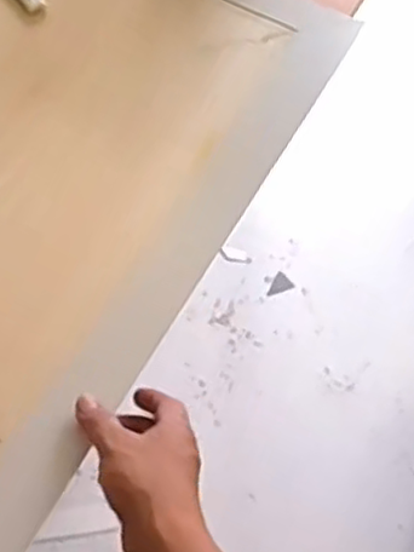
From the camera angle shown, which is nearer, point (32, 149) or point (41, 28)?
point (32, 149)

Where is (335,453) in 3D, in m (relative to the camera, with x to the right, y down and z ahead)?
(0.215, 0.299, 1.409)

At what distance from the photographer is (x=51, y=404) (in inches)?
22.61

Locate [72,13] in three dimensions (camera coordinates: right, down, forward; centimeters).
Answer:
(-13.4, -26.1, 76.0)

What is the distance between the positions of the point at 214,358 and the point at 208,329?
54mm

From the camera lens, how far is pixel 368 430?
143.2 cm

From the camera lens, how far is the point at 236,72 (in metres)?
0.745

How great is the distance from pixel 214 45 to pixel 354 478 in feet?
2.873

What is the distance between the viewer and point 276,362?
1.462 m

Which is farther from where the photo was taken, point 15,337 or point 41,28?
point 41,28

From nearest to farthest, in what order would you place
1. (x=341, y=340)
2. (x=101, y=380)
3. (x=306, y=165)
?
(x=101, y=380) < (x=341, y=340) < (x=306, y=165)

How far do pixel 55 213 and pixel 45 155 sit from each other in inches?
2.33

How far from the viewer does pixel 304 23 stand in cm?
78.0

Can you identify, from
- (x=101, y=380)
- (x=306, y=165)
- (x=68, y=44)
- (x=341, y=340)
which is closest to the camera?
(x=101, y=380)

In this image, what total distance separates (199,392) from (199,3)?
0.793 metres

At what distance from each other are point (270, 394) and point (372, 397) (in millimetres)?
178

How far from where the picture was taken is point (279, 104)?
0.723 meters

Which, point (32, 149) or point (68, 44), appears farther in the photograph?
point (68, 44)

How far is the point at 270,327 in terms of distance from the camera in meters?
1.490

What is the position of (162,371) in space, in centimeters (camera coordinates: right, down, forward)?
(-8.1, 16.7, 142.5)

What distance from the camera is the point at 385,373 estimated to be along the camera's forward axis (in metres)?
1.469

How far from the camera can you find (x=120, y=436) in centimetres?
53.9

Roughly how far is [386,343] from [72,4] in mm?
949
